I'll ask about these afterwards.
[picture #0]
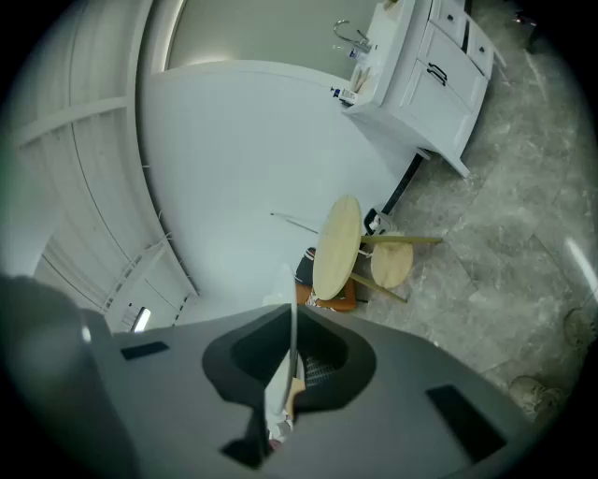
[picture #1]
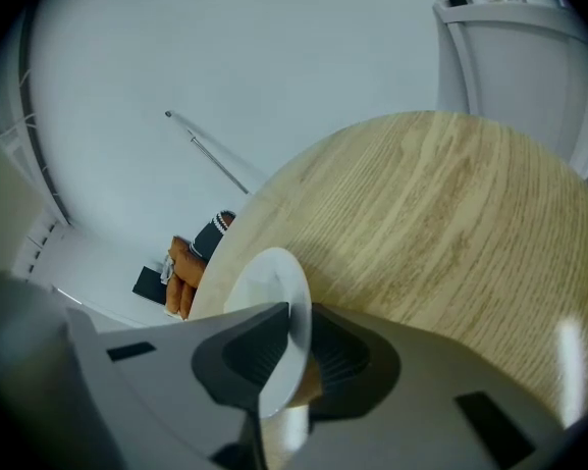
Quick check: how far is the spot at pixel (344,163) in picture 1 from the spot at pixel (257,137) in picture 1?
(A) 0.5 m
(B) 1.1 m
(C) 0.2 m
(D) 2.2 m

(A)

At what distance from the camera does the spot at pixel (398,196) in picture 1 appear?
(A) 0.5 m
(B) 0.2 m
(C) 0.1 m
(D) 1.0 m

(C)

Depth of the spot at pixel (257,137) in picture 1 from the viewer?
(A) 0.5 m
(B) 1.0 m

(A)

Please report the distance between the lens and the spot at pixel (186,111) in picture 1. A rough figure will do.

0.4 m.

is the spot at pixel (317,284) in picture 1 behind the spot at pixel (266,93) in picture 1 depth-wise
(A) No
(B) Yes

(A)

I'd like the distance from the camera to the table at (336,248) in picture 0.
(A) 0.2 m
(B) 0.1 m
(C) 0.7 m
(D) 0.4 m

(C)

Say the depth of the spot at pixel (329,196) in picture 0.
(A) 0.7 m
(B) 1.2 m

(B)

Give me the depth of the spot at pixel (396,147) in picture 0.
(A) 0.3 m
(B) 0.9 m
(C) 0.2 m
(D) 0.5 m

(B)

